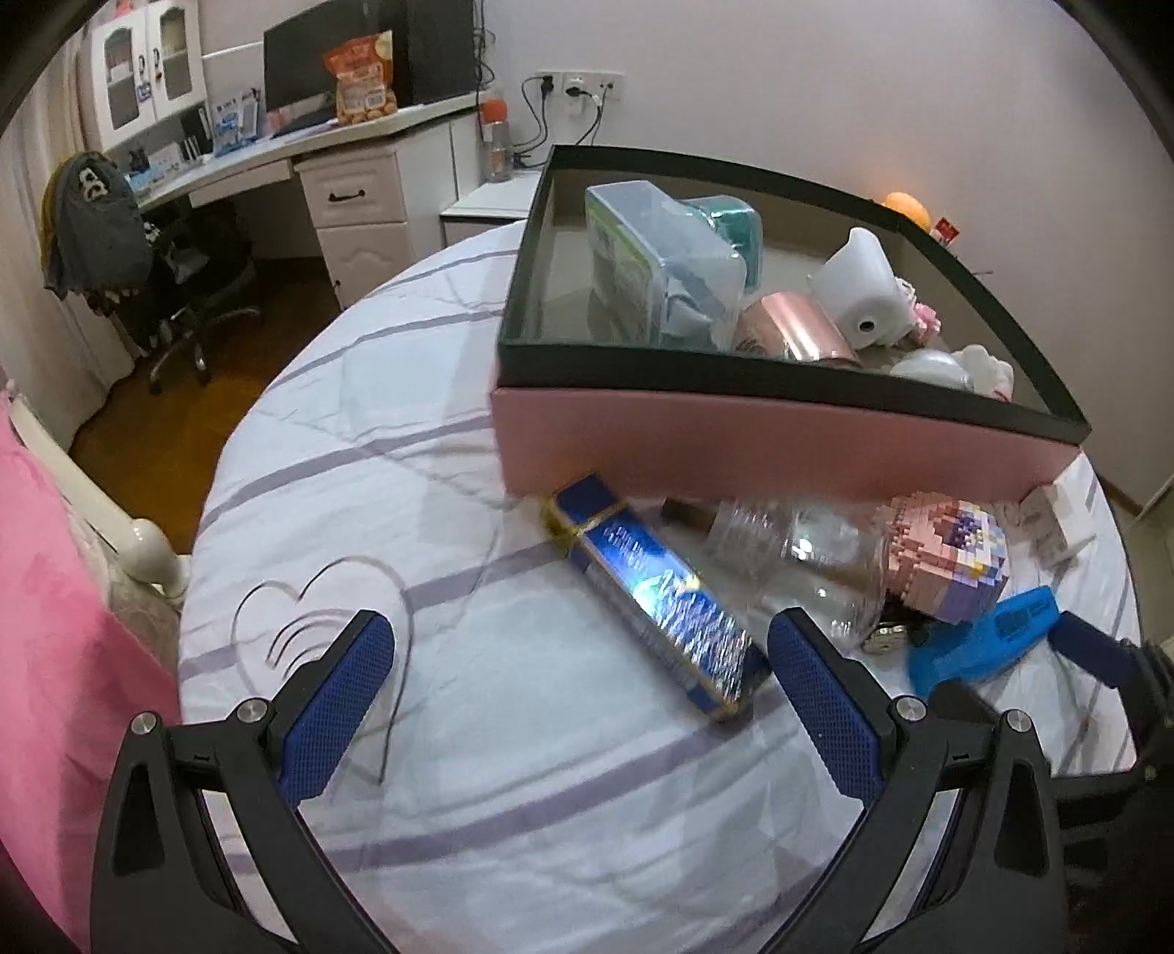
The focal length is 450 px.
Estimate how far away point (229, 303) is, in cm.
138.2
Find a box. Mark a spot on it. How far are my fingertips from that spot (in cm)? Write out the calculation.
Where the fingertips would meet: pixel (575, 601), depth: about 13.1 cm
Box: pixel (706, 650), depth: about 10.5 cm
Ahead = object depth - fingertip depth = 10.5 - 13.1 = -2.6 cm
Right of the fingertips: about 3.3 cm
Down from the fingertips: about 0.7 cm
Straight-line distance = sqrt(ahead^2 + right^2 + down^2) = sqrt((-2.6)^2 + 3.3^2 + 0.7^2) = 4.3 cm
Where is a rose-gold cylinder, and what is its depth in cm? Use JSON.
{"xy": [789, 326], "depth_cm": 14.2}
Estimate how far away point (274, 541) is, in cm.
12.8
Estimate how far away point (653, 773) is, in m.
0.10
